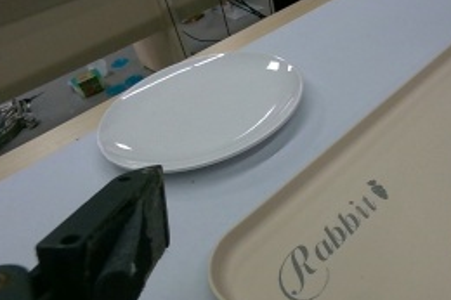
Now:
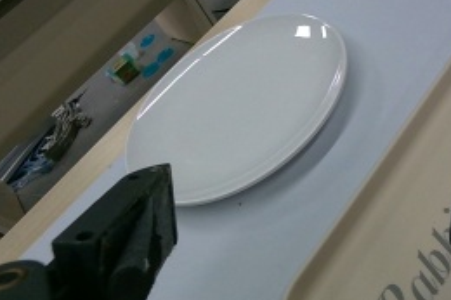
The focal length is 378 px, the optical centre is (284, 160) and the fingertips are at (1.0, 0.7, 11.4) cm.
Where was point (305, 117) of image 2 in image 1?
[261, 126]
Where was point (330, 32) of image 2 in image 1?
[293, 70]
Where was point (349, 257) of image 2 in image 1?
[273, 225]
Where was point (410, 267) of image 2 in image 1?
[317, 236]
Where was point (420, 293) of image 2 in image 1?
[320, 253]
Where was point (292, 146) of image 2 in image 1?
[246, 141]
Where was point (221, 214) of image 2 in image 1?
[175, 187]
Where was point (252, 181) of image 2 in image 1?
[205, 162]
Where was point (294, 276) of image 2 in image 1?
[223, 234]
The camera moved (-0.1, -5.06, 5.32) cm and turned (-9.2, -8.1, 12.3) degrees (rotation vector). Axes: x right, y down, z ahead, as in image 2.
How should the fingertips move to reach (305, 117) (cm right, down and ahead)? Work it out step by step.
Same point in image 1: (261, 126)
Lens distortion: small
With the camera's turn undone = (261, 126) rotated by (9.2, 8.1, -12.3) degrees = (301, 64)
Parallax in y = 64 - 117 = -53 px
Pixels from centre = 64 - 160 = -96 px
Depth = (focal length * move down - pixels from centre * move ahead) / parallax = (378 * (-5.06) - (-96) * 5.32) / (-53) = (-1912.68 - (-510.72)) / (-53) = -1401.96 / (-53) = 26.5 cm
Right of the camera = (x - centre x) * depth / focal length = (305 - 284) * 26.5 / 378 = 1.5 cm
Down from the camera = (y - centre y) * depth / focal length = (117 - 160) * 26.5 / 378 = -3.0 cm
Offset = (right, down, depth) - fingertips = (1.5, -3.0, 26.5) - (1.0, 0.7, 11.4) = (0.5, -3.7, 15.1) cm
Between the fingers? no
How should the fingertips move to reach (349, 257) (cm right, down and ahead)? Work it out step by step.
Same point in image 1: (273, 225)
Lens distortion: small
With the camera's turn undone = (273, 225) rotated by (9.2, 8.1, -12.3) degrees = (334, 159)
Parallax in y = 159 - 257 = -98 px
Pixels from centre = 159 - 160 = -1 px
Depth = (focal length * move down - pixels from centre * move ahead) / parallax = (378 * (-5.06) - (-1) * 5.32) / (-98) = (-1912.68 - (-5.32)) / (-98) = -1907.36 / (-98) = 19.5 cm
Right of the camera = (x - centre x) * depth / focal length = (349 - 284) * 19.5 / 378 = 3.4 cm
Down from the camera = (y - centre y) * depth / focal length = (257 - 160) * 19.5 / 378 = 5.0 cm
Offset = (right, down, depth) - fingertips = (3.4, 5.0, 19.5) - (1.0, 0.7, 11.4) = (2.4, 4.3, 8.1) cm
Between the fingers? no
